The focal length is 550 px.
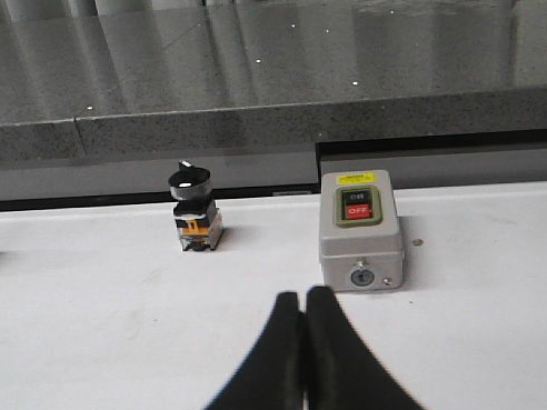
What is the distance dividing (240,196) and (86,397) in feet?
0.841

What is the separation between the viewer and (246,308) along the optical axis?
40.2 centimetres

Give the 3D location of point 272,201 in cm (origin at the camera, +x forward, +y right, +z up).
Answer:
(53.4, 0.0, 0.3)

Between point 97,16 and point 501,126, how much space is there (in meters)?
0.861

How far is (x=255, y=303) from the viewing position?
0.405 meters

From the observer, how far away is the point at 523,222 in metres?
0.446

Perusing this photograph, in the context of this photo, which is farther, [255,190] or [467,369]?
[255,190]

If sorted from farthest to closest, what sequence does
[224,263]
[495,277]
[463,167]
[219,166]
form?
[219,166] → [463,167] → [224,263] → [495,277]

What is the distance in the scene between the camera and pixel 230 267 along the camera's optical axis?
1.472ft

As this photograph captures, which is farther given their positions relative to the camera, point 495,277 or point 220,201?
point 220,201

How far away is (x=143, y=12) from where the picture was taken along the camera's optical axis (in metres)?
1.044

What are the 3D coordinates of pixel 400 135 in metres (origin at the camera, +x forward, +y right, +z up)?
(0.484, 0.114, 0.063)

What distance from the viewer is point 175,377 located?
35.4cm

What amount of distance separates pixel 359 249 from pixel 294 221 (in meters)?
0.129

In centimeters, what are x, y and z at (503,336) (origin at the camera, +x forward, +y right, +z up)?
(34.3, 14.4, -8.2)

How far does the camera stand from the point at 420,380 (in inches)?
12.71

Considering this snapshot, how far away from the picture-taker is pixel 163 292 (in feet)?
1.412

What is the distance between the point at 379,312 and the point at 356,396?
0.312 metres

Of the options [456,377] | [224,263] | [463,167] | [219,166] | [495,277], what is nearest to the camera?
[456,377]

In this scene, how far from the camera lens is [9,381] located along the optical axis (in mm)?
368

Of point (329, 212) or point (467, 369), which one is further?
point (329, 212)

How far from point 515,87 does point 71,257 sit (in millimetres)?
409

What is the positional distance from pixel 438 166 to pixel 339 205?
0.495ft
